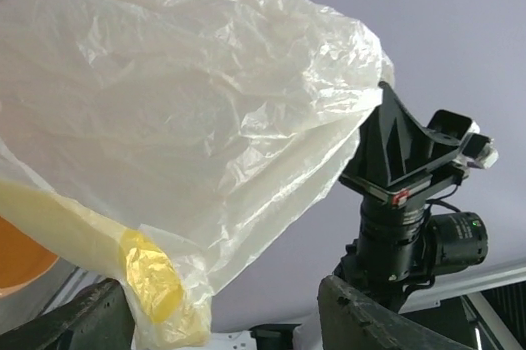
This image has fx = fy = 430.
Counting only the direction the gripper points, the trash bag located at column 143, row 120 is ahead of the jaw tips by 74 millimetres.
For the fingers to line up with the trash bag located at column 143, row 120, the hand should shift 36 millimetres left.
